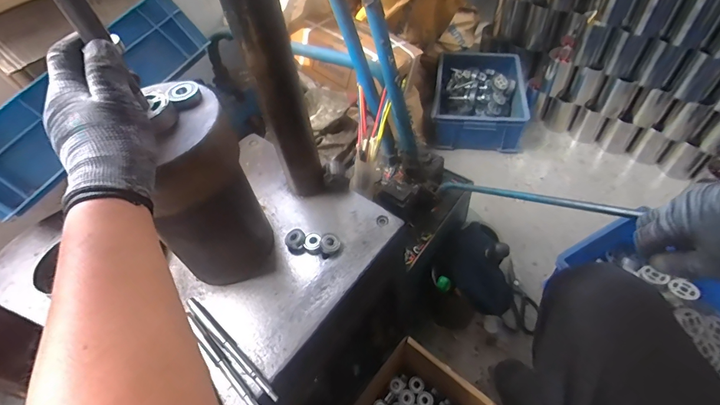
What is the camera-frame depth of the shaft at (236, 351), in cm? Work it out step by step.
Edge pixels: (188, 299), (278, 400)
Real size parallel to the image plane ≈ 17.4 cm
Apparent size = sqrt((278 - 188)^2 + (400 - 299)^2) = 135 px
Focal length ≈ 370 px
Depth = focal length * real size / apparent size = 370 * 17.4 / 135 = 47.7 cm
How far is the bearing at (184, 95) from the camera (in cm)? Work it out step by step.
Edge pixels: (169, 99), (200, 91)
Real size parallel to the image plane ≈ 3.7 cm
Apparent size = sqrt((200 - 169)^2 + (99 - 91)^2) = 32 px
Depth = focal length * real size / apparent size = 370 * 3.7 / 32 = 42.8 cm
